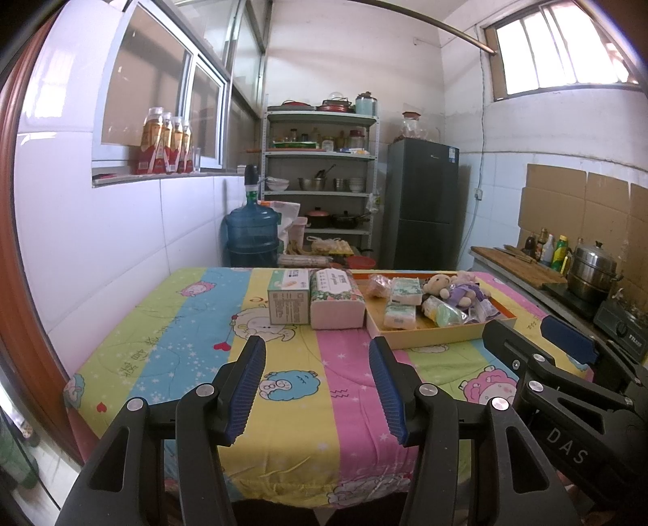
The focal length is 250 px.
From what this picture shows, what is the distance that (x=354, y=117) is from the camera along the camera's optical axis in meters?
1.88

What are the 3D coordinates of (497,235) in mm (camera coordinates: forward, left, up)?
(1634, -1440, 336)

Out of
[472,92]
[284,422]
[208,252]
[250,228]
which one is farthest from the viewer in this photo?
[472,92]

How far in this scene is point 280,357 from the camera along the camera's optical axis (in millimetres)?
332

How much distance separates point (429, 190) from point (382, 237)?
67.0cm

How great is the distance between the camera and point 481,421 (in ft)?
0.21

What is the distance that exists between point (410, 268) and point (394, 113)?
5.302 ft

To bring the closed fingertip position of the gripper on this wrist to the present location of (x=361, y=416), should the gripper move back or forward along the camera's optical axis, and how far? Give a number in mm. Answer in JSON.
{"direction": "forward", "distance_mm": 110}

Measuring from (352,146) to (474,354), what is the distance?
2291 mm

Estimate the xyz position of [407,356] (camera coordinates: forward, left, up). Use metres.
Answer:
(0.334, -0.127, -0.114)

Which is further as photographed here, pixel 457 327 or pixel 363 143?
pixel 363 143

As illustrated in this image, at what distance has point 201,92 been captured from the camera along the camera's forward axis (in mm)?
839

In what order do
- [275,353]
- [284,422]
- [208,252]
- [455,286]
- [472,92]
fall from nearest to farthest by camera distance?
[284,422] → [275,353] → [455,286] → [208,252] → [472,92]

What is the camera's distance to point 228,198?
1184 mm

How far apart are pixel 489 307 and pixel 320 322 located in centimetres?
31.0

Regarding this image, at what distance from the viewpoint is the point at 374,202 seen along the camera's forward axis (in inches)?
81.45

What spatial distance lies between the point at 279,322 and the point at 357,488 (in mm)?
281

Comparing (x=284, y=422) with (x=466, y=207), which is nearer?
(x=284, y=422)

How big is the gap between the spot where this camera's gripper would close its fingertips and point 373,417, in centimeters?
17.0

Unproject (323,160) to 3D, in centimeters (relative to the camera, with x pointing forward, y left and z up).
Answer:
(224.2, -4.0, 112.7)

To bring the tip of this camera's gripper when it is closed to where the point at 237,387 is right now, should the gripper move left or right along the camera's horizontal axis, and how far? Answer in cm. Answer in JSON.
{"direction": "left", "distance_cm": 3.0}

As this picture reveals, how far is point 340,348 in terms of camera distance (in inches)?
13.89

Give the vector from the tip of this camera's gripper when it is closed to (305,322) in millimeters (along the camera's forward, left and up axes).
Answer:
(275, 23, -40)

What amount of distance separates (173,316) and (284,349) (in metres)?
0.23

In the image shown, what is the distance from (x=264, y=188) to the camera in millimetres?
2037

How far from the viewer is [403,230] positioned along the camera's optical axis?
2045mm

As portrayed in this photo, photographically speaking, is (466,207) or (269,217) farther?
(466,207)
